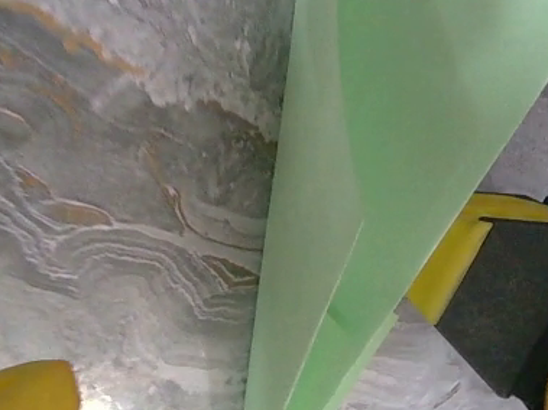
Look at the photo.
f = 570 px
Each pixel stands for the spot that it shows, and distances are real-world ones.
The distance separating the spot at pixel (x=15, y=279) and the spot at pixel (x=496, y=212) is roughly 13.3 cm.
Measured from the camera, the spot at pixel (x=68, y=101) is 12.5 cm away.
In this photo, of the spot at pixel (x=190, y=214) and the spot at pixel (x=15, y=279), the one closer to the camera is the spot at pixel (x=15, y=279).
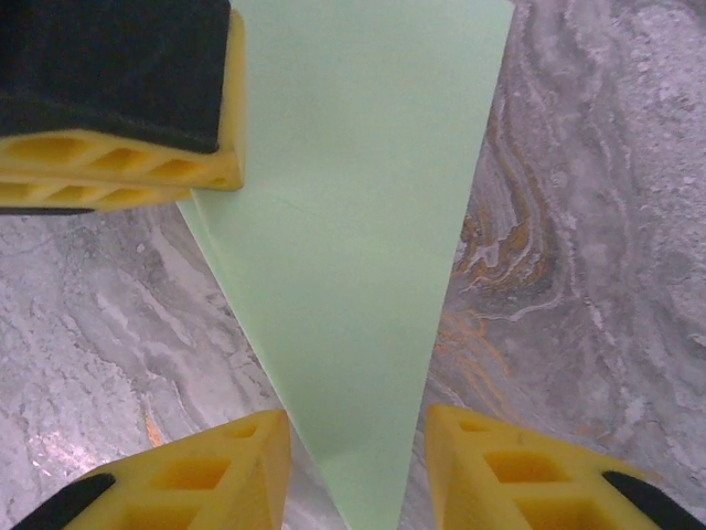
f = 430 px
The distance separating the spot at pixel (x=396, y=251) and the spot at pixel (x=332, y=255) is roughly 2.1 cm.
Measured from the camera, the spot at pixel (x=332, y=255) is 13.8 cm away.
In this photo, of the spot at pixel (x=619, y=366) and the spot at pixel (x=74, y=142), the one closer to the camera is the spot at pixel (x=74, y=142).
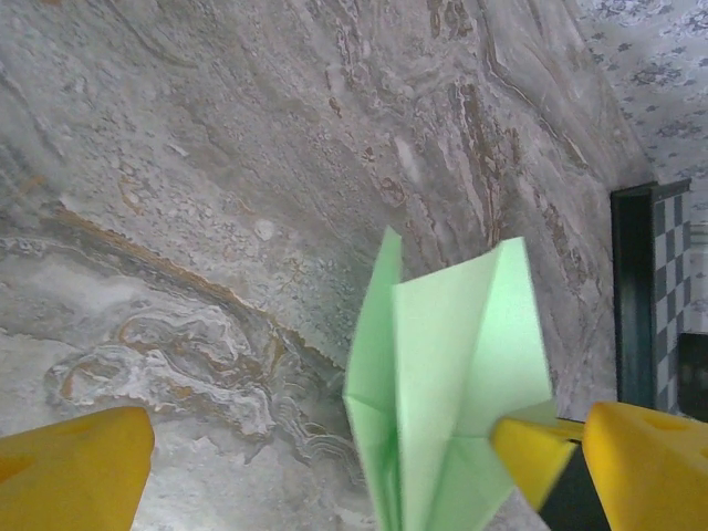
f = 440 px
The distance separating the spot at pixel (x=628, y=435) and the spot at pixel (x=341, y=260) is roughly 18.6 cm.
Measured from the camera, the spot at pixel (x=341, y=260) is 25.1 cm away.
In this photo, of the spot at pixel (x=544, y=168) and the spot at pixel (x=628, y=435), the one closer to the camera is the spot at pixel (x=628, y=435).
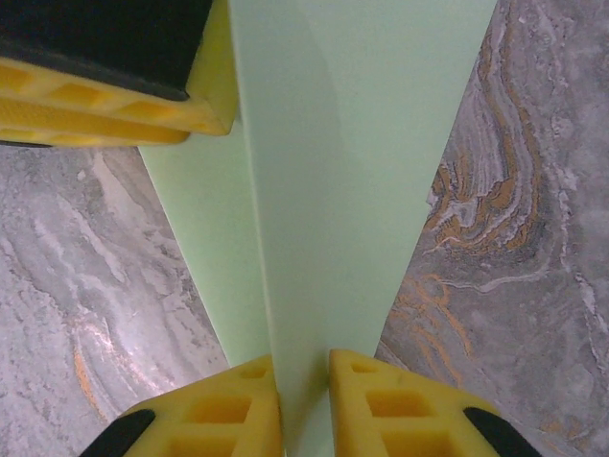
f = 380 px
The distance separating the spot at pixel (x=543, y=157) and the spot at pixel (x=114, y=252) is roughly 12.8 cm.
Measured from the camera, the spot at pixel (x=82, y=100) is 6.3 cm away.
